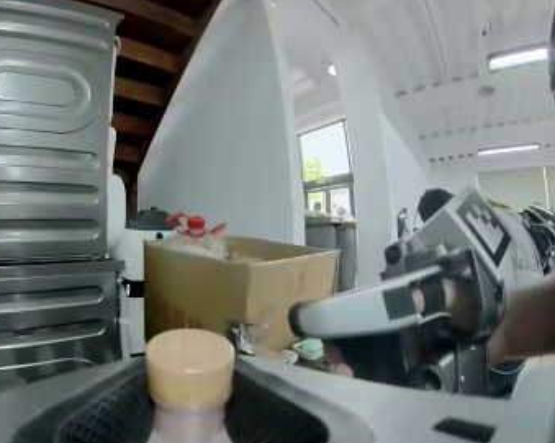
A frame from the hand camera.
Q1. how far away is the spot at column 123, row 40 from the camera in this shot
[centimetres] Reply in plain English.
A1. The distance between the lens and the spot at column 123, row 40 is 117.2 centimetres.

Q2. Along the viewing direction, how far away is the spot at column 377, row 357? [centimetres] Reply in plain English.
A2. The spot at column 377, row 357 appears at a camera distance of 17.1 centimetres.

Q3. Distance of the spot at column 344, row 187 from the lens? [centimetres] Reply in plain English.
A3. The spot at column 344, row 187 lies at roughly 622.1 centimetres from the camera.

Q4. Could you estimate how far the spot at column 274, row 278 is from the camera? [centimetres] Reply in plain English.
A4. From the lens, the spot at column 274, row 278 is about 65.7 centimetres away.

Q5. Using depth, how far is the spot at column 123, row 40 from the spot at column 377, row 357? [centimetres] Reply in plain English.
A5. The segment joining the spot at column 123, row 40 and the spot at column 377, row 357 has a length of 188.2 centimetres.

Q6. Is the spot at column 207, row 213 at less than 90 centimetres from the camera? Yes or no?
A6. no

